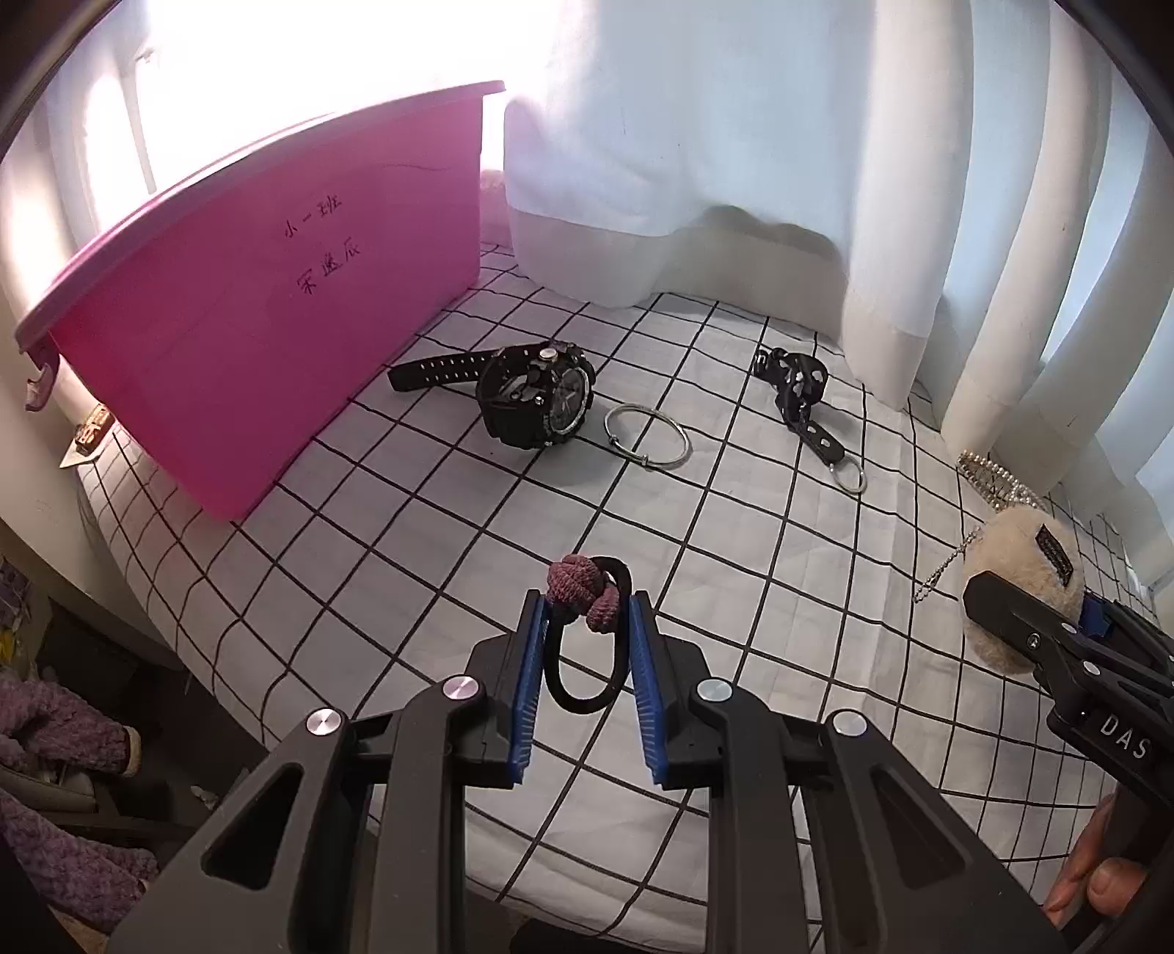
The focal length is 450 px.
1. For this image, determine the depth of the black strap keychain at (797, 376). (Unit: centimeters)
about 26.5 centimeters
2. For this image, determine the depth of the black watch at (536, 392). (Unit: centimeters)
about 22.0 centimeters
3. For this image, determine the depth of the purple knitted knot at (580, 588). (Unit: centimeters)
about 12.1 centimeters
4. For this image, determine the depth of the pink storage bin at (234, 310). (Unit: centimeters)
about 15.3 centimeters
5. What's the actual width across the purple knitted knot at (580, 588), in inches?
about 0.6 inches
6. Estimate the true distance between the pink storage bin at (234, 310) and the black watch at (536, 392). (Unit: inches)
about 6.4 inches
